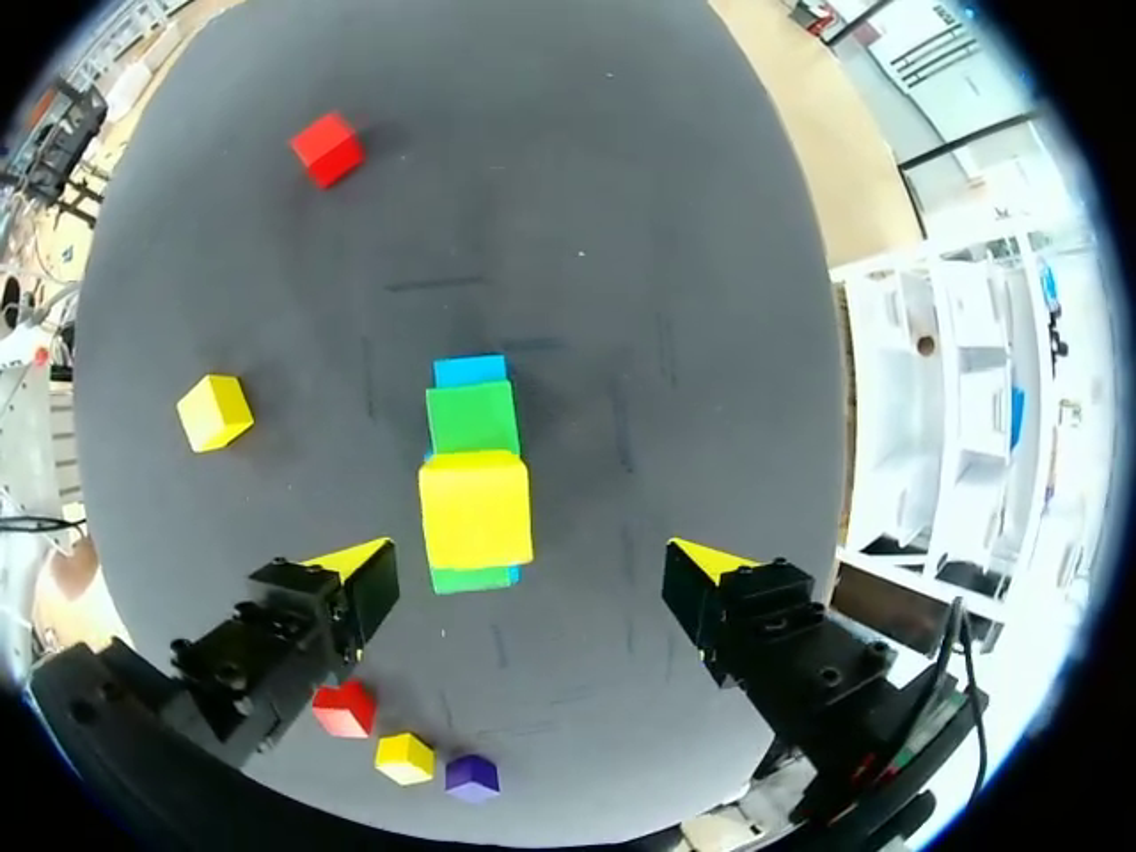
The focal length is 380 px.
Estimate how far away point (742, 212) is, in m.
0.21
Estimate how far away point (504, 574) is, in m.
0.14
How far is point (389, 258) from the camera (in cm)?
17.4
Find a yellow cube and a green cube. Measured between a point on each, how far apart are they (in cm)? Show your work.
Yellow cube: pixel (474, 492), depth ≈ 9.9 cm
Green cube: pixel (471, 416), depth ≈ 13.0 cm
Offset across the image ≈ 2.2 cm
Depth offset = 13.0 - 9.9 = 3.1 cm
Total distance = √(offset across the image² + depth offset²) = √(2.2² + 3.1²) = 3.8 cm
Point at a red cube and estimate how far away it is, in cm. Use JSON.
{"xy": [329, 149], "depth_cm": 13.8}
